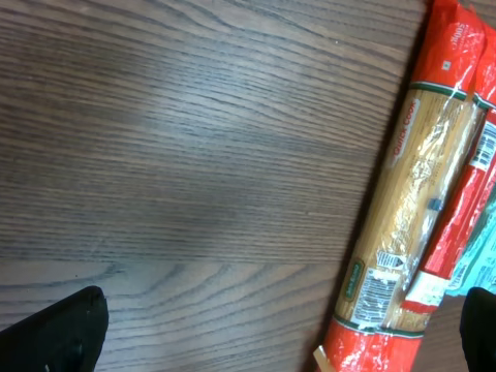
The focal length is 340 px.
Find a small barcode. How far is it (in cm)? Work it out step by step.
Location: (490, 135)
Edges: (479, 167), (494, 125)
Size in pixels = √((494 - 479)² + (167 - 125)²) = 45 px
Real size ≈ 3.2 cm
Distance from the camera = focal length · real size / size in pixels = 340 · 3.2 / 45 = 24.2 cm
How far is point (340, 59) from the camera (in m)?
0.23
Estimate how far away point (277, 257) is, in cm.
24.2
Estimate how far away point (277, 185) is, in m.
0.23
